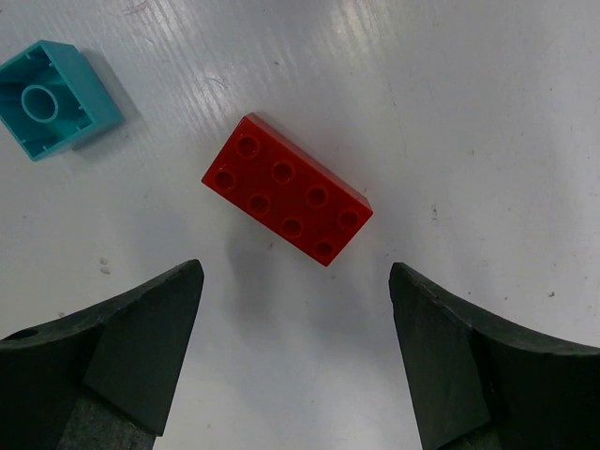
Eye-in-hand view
Tapping the red two-by-four plastic brick near [287, 202] on its left side as the camera sees it: will that move the red two-by-four plastic brick near [287, 202] away from the teal square plastic brick near [59, 97]? Answer: Yes
Sweeping across the picture rightward, which of the red two-by-four plastic brick near [287, 202] or the teal square plastic brick near [59, 97] gets touched first? Answer: The teal square plastic brick
Reading the image line by line, starting at the top like a page of text, which of the teal square plastic brick near [59, 97] or the red two-by-four plastic brick near [287, 202] comes later? Answer: The red two-by-four plastic brick
After applying np.flipud to the image, which would appear lower, the teal square plastic brick near [59, 97] or the red two-by-four plastic brick near [287, 202]? Answer: The teal square plastic brick
